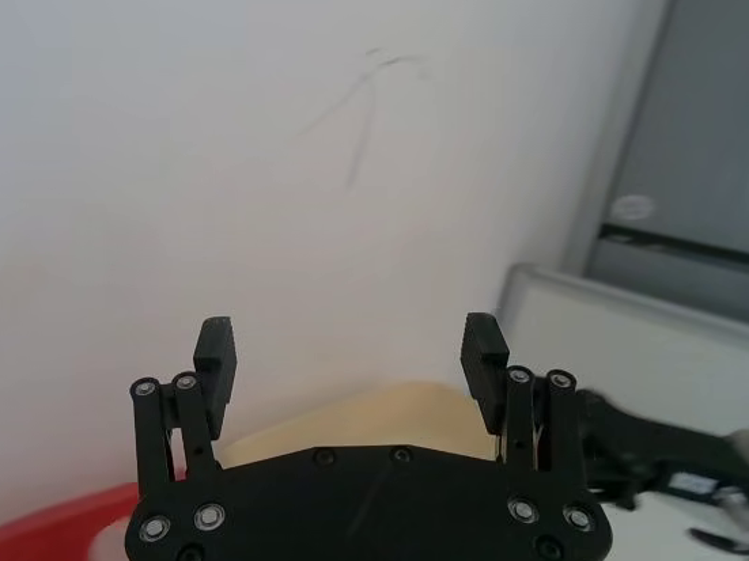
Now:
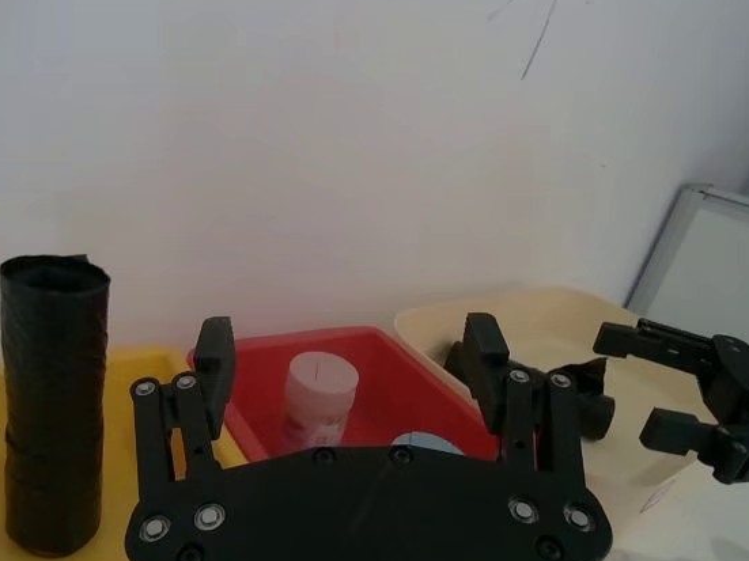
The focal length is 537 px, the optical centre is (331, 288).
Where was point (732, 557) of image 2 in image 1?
out of view
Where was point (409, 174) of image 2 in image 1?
[240, 289]
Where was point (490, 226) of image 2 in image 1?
[333, 329]
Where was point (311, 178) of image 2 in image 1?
[123, 307]
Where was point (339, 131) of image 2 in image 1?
[152, 254]
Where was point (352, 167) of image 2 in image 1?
[172, 290]
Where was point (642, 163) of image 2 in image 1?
[473, 253]
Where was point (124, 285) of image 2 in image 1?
out of view
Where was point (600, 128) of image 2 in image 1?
[430, 226]
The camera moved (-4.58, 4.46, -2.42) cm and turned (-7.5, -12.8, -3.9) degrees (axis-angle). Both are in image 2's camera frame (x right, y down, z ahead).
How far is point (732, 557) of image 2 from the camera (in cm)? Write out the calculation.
Same point in image 1: out of view, so can't triangulate
Depth by eye: about 47.2 cm
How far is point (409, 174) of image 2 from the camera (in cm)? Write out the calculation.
Same point in image 1: (240, 289)
Lens distortion: small
Corrected for the turn = (240, 289) rotated by (7.5, 12.8, 3.9) degrees = (363, 216)
Disparity in x = 363 - 409 = -46 px
Pixels from centre = 363 - 331 = 32 px
Depth = (focal length * move right - pixels from centre * move ahead) / disparity = (537 * (-4.58) - 32 * (-2.42)) / (-46) = (-2459.46 - (-77.44)) / (-46) = -2382.02 / (-46) = 51.8 cm
